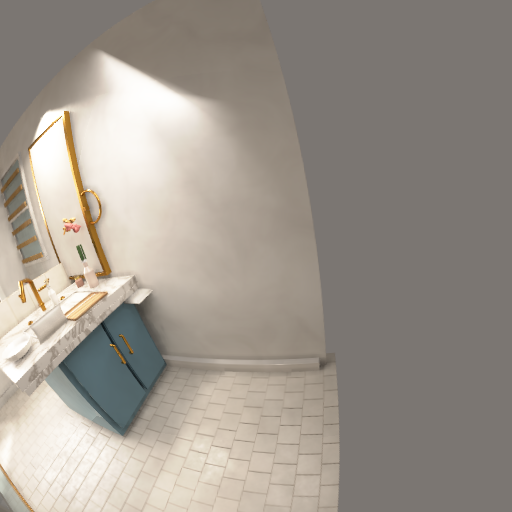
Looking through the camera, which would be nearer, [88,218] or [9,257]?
[88,218]

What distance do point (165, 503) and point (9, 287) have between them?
2.85 meters

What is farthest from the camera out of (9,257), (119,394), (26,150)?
(9,257)

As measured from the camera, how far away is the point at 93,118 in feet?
3.71

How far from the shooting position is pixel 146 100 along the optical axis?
3.437 feet

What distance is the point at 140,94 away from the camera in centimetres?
103.6

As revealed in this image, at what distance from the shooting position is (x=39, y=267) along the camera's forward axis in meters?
1.87

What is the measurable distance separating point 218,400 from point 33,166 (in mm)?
2486

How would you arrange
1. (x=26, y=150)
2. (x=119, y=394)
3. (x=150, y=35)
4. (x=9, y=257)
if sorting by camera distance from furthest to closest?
(x=9, y=257)
(x=26, y=150)
(x=119, y=394)
(x=150, y=35)

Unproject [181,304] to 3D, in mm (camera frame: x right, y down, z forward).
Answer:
(-515, 335, 1556)

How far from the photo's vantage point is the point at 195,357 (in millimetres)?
1765

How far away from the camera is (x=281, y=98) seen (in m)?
0.95

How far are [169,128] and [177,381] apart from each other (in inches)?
70.68

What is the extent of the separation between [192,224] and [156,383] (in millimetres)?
1360

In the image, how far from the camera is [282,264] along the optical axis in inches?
50.86

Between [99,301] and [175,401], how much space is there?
0.91m

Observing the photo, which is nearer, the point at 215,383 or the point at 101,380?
the point at 101,380

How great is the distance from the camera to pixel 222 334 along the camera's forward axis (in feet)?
5.22

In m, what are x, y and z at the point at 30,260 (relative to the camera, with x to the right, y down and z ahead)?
(-2.513, 0.050, 1.781)

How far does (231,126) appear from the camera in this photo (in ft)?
3.44

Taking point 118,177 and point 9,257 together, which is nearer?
point 118,177

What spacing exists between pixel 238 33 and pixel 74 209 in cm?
159.8

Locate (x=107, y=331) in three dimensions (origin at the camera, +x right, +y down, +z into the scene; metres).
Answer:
(-0.950, 0.483, 1.253)
